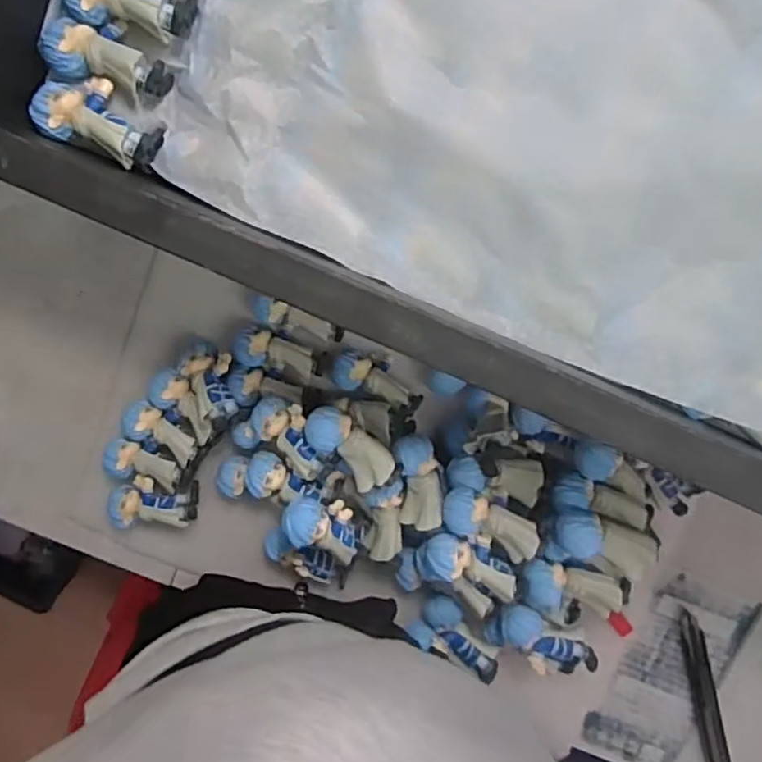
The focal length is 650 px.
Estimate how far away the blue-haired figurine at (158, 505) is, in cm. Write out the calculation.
Opposite edges: (106, 503), (198, 503)
Physical size ≈ 6.4 cm
Apparent size = 198 - 106 = 92 px
Distance = focal length · physical size / apparent size = 650 · 6.4 / 92 = 45.2 cm
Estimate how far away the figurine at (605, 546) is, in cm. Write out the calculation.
Opposite edges: (552, 524), (655, 562)
Physical size ≈ 6.6 cm
Apparent size = √((655 - 552)² + (562 - 524)²) = 110 px
Distance = focal length · physical size / apparent size = 650 · 6.6 / 110 = 39.0 cm
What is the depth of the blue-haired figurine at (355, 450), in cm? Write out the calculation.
Opposite edges: (311, 412), (387, 483)
Physical size ≈ 6.3 cm
Apparent size = √((387 - 311)² + (483 - 412)²) = 104 px
Distance = focal length · physical size / apparent size = 650 · 6.3 / 104 = 39.4 cm
